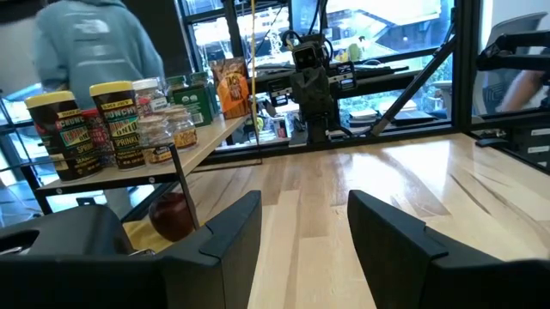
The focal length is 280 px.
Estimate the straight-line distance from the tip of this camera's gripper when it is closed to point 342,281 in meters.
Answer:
0.251

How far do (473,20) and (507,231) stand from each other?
517 mm

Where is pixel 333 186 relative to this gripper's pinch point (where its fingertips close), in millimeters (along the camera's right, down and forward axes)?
(100, 38, 436)

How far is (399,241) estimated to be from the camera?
68 mm

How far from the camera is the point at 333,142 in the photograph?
29.84 inches

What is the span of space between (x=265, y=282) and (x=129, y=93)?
28.0cm

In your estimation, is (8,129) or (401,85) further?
(8,129)

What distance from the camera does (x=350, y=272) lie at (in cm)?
32.9

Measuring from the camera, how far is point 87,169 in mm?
352

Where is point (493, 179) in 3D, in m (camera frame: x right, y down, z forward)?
(0.366, 0.038, 0.466)

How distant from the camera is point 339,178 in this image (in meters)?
0.575

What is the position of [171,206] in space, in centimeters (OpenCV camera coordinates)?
(-16.1, 7.4, 42.2)

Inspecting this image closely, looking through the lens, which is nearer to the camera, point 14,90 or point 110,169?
point 110,169

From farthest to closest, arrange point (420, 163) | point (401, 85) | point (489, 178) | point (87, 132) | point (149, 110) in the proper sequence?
point (401, 85) > point (420, 163) > point (489, 178) > point (149, 110) > point (87, 132)

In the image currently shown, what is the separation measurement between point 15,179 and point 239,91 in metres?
4.822

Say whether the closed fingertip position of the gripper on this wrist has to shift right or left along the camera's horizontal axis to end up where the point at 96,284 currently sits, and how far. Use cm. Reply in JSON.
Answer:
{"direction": "left", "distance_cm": 3.3}

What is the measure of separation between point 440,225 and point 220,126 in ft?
1.334

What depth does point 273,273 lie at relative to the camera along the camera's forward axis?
0.349 metres

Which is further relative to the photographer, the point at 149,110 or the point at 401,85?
the point at 401,85

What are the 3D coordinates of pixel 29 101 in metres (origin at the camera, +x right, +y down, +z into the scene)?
(-0.286, -0.065, 0.318)

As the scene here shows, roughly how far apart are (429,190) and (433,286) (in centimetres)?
47.7

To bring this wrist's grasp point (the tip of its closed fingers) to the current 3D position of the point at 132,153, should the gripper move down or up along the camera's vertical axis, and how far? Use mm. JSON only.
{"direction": "up", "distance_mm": 24}

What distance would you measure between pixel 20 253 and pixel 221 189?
451mm

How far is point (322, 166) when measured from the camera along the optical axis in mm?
651

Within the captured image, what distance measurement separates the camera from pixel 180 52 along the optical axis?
3.041m

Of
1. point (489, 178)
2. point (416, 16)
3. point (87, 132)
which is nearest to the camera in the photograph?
point (87, 132)

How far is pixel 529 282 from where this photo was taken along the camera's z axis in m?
0.036
